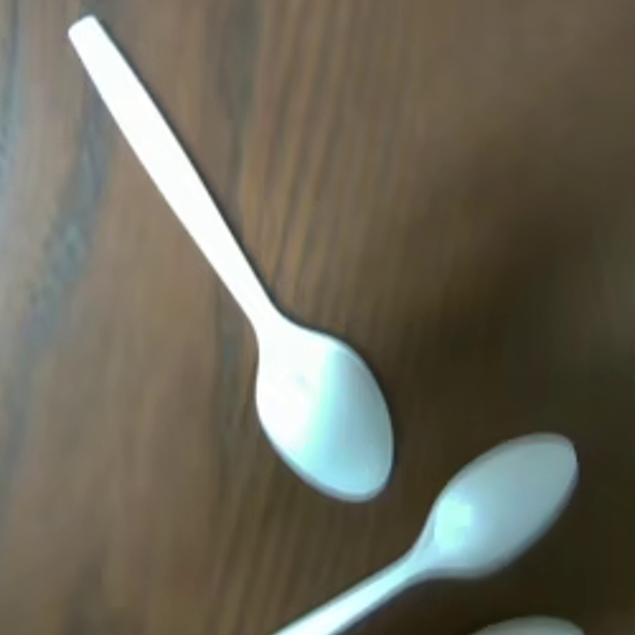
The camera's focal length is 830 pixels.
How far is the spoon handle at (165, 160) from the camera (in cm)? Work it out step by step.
Physical span ≈ 10.0 cm
Endpoints: (78, 21), (265, 320)
Span in pixels = sqrt((265 - 78)^2 + (320 - 21)^2) = 353 px
Distance = focal length * physical span / span in pixels = 830 * 10.0 / 353 = 23.5 cm
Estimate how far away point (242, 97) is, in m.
0.239
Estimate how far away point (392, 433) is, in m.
0.267
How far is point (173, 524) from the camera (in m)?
0.258
